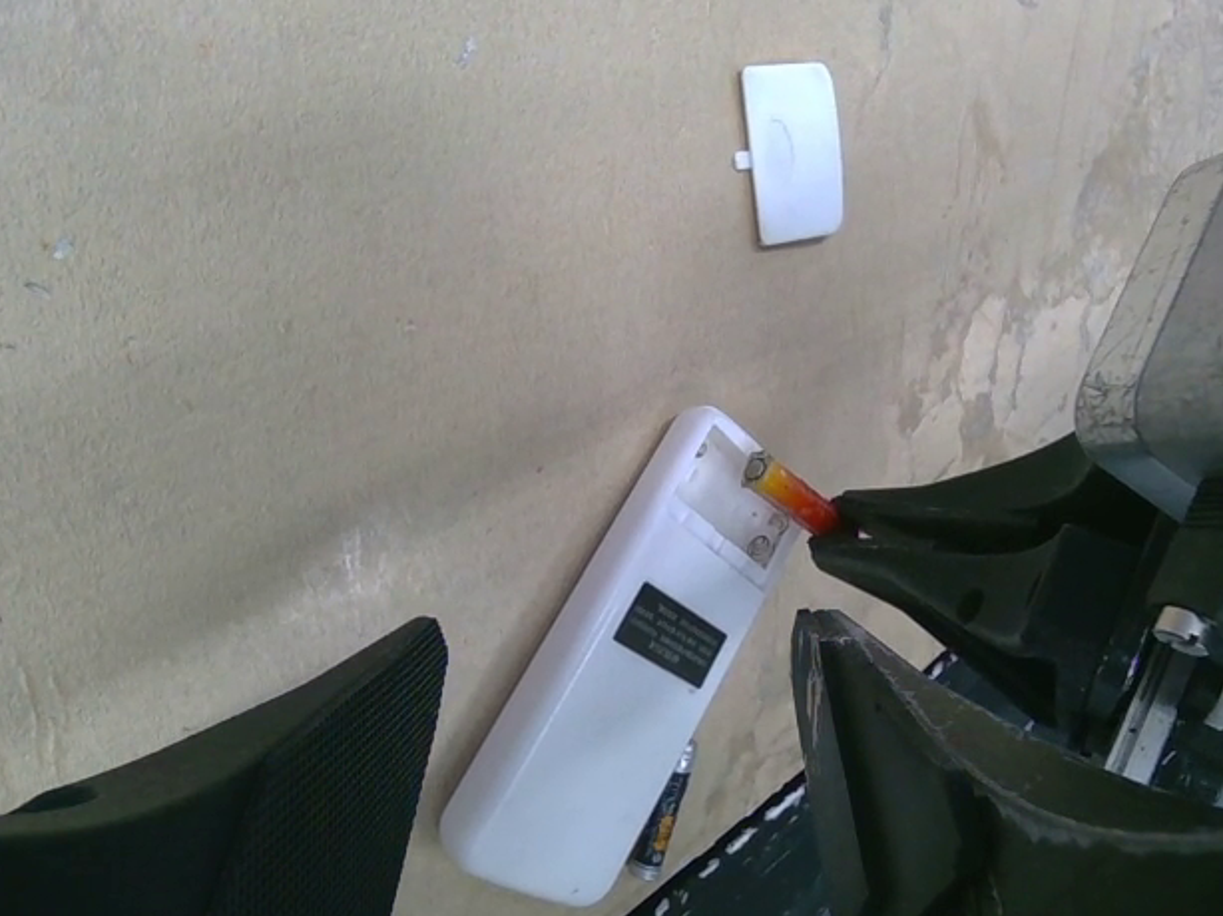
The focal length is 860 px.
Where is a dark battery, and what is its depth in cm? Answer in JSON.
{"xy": [658, 831], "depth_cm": 24.8}
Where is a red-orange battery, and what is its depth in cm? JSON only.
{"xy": [769, 478], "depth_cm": 22.8}
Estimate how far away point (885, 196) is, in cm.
28.4
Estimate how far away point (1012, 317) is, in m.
0.34
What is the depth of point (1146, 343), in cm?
9.4
